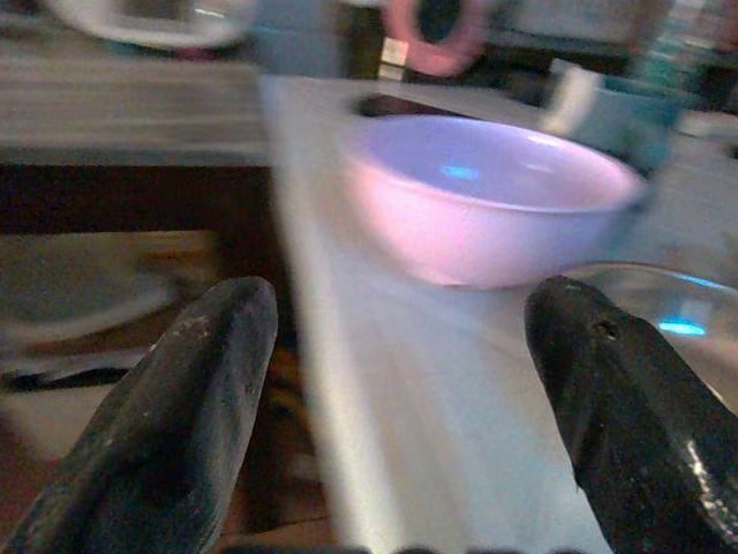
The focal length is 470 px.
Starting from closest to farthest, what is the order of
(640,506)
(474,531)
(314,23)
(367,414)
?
(640,506), (474,531), (367,414), (314,23)

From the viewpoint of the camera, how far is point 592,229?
0.216 metres

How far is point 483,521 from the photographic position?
150 millimetres

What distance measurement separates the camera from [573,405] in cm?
8.1

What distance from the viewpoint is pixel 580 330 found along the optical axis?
79 millimetres

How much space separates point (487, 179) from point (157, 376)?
10.14 inches

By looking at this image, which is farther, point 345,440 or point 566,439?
point 345,440

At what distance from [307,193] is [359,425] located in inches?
8.02

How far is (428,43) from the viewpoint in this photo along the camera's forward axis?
2.090ft

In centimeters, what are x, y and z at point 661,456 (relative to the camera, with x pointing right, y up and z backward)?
(3.7, -2.3, -6.0)

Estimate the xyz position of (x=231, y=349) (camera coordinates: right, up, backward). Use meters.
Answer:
(-0.022, -0.011, -0.073)

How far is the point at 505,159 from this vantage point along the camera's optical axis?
288 millimetres

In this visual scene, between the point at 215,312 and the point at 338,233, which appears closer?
the point at 215,312

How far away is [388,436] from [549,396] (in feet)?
0.312

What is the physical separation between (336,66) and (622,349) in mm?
873

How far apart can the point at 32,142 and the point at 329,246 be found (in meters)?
0.263

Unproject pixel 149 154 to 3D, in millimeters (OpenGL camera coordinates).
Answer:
(-178, 97, -369)

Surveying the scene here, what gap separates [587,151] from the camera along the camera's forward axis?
266 millimetres

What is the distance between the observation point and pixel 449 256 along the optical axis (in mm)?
225

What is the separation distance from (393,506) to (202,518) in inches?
3.89

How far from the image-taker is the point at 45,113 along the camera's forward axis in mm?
408

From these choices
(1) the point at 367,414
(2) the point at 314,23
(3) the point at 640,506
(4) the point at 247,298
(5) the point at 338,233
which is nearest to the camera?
(3) the point at 640,506
